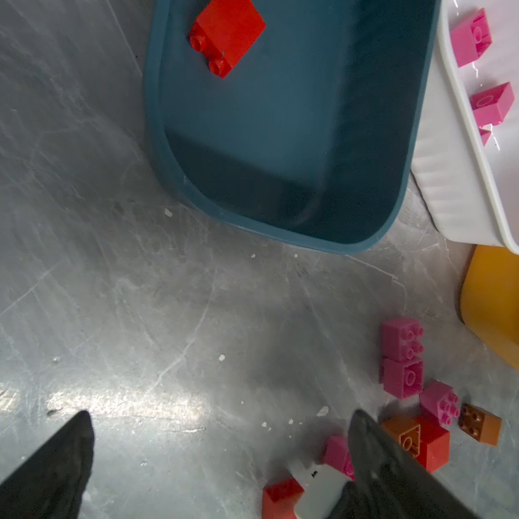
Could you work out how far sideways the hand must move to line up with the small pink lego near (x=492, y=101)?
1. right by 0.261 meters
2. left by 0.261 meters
1
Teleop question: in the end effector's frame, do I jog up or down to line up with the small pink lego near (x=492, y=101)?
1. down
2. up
2
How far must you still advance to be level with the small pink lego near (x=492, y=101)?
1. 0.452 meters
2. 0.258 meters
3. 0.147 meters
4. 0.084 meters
2
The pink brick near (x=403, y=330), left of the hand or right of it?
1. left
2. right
2
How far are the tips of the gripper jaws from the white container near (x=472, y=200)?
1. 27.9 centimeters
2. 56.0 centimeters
1
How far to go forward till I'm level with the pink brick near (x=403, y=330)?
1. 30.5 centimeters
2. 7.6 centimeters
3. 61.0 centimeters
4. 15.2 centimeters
4
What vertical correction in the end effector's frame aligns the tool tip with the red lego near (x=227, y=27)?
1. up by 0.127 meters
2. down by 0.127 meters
1
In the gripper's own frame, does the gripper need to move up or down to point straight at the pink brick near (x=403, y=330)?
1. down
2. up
1
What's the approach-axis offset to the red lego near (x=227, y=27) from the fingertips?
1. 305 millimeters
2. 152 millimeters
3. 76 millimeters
2
